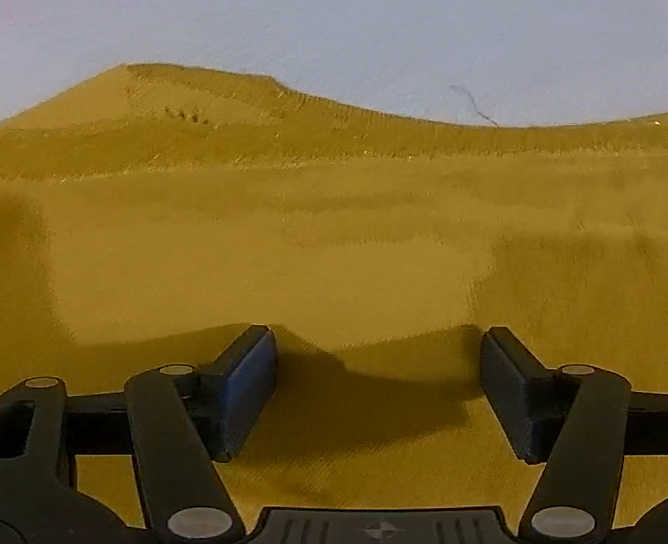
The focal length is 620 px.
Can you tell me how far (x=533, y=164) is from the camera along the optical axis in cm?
20.0

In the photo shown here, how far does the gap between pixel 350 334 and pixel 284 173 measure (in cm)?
5.4

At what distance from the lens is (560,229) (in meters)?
0.19

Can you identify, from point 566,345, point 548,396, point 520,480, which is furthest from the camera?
point 566,345

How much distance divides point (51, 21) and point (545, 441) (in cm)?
21.9

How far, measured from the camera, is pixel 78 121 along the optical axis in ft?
0.59

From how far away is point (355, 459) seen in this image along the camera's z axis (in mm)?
146

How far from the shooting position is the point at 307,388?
0.16 meters

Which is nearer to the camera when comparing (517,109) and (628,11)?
(517,109)

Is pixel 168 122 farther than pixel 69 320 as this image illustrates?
Yes

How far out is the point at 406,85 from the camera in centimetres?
21.5

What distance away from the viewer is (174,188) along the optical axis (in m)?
0.18

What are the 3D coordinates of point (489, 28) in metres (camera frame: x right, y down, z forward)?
(0.064, -0.100, 0.235)

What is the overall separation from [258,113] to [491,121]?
0.276ft

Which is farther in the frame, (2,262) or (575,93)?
(575,93)

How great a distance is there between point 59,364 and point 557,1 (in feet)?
0.82

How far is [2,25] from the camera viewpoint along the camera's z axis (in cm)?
20.2

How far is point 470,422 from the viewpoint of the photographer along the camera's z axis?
0.15 m

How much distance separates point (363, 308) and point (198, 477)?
10.2 centimetres

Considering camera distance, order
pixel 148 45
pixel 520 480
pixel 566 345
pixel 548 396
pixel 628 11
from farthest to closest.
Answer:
pixel 628 11, pixel 148 45, pixel 566 345, pixel 520 480, pixel 548 396

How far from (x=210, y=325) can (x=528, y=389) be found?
87mm

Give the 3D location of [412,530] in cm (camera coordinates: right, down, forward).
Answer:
(0.8, 2.9, 6.4)

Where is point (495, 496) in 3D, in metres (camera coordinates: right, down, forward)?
(0.040, 0.058, 0.147)
